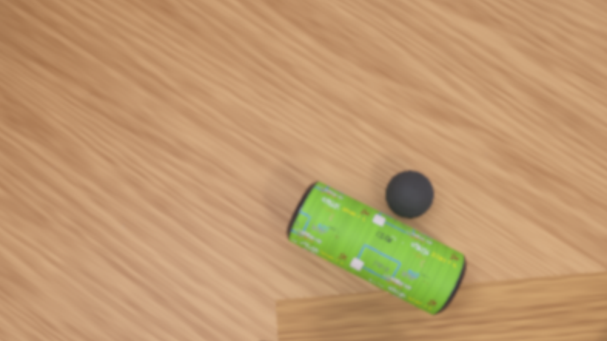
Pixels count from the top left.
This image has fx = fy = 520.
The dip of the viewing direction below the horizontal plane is 73°.
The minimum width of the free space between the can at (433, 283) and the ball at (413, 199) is 0.007m.
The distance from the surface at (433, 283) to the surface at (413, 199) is 0.068m.
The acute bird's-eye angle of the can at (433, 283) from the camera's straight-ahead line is 61°.
